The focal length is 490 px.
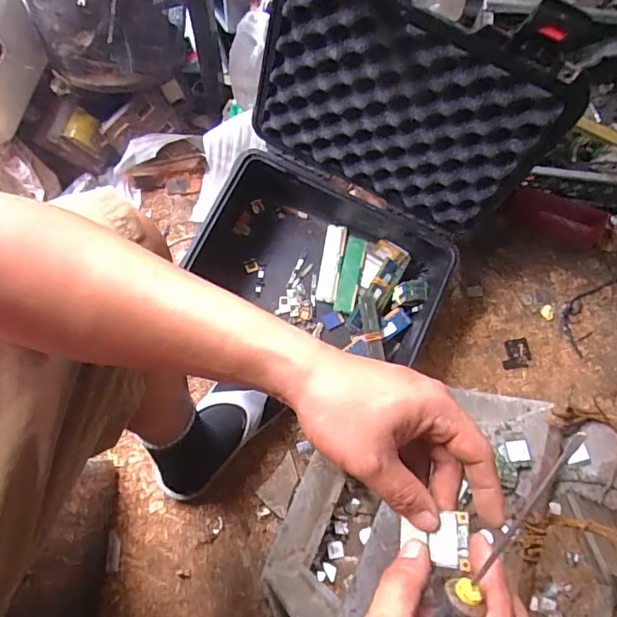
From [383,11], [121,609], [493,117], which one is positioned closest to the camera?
[383,11]

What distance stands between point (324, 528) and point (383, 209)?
1.572 ft

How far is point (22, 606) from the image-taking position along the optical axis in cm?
67.1

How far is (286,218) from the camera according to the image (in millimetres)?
836

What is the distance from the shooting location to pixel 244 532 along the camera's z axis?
2.406ft

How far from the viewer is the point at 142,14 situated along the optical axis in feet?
2.67

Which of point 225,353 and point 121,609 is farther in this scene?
point 121,609

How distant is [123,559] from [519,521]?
1.869 feet

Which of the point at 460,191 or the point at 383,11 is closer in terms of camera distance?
the point at 383,11

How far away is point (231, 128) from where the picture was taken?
74.6 centimetres

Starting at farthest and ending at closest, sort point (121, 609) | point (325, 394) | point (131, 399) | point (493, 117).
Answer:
point (121, 609) → point (493, 117) → point (131, 399) → point (325, 394)

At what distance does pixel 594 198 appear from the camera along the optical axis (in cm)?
86.2

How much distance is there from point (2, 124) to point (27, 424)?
0.63m

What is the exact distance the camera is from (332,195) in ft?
2.53

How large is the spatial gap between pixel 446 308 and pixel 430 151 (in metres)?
0.29

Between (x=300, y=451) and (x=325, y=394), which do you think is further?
(x=300, y=451)

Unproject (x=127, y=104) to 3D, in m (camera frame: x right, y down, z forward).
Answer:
(-0.297, -0.335, 0.803)

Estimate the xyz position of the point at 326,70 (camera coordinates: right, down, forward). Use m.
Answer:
(0.022, -0.302, 0.621)

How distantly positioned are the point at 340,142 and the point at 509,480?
1.621ft

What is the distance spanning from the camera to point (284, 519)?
2.343 feet

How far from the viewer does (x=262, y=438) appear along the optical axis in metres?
0.76

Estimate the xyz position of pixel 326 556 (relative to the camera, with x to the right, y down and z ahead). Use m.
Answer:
(0.026, 0.364, 0.718)

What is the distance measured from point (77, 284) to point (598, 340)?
0.84m
